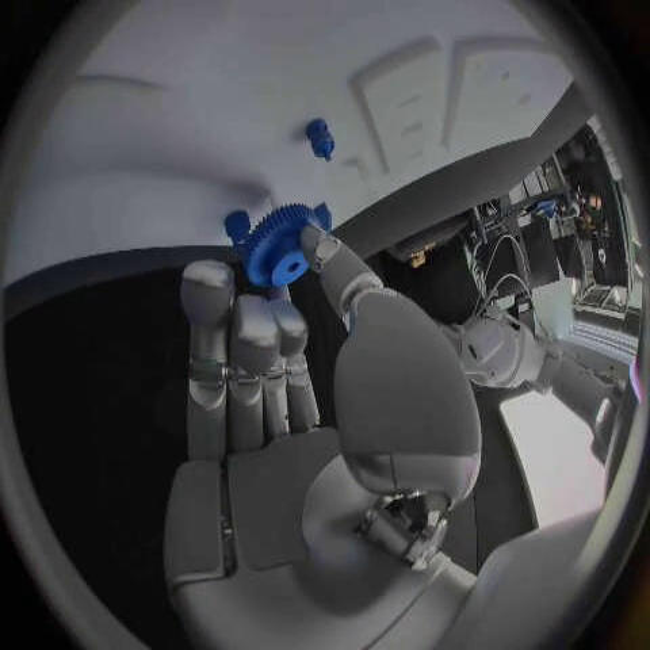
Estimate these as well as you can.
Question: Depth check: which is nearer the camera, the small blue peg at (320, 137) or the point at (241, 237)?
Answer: The small blue peg at (320, 137) is closest.

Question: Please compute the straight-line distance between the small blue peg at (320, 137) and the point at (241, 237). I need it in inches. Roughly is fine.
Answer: Around 4 in.

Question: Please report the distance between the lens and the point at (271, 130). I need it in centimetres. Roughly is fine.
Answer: Estimated at 8 cm.

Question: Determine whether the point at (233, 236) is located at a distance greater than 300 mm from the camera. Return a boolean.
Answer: false

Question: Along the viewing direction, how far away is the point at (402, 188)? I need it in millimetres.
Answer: About 215 mm.

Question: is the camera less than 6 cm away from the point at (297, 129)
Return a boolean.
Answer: false

